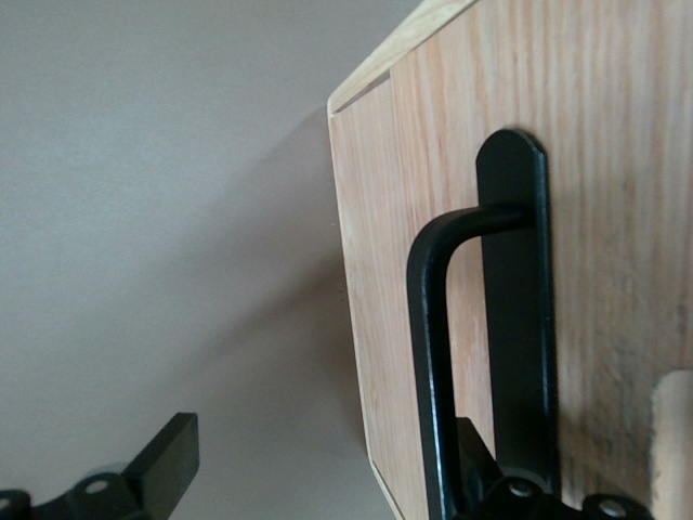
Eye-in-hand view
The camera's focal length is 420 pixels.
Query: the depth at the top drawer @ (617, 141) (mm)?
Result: 97 mm
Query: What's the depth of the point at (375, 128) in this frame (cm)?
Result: 24.4 cm
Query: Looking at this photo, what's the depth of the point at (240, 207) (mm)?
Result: 330 mm
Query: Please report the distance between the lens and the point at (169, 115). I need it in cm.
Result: 30.6 cm
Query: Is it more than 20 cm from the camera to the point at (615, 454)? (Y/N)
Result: N
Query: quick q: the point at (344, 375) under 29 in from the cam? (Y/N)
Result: Y
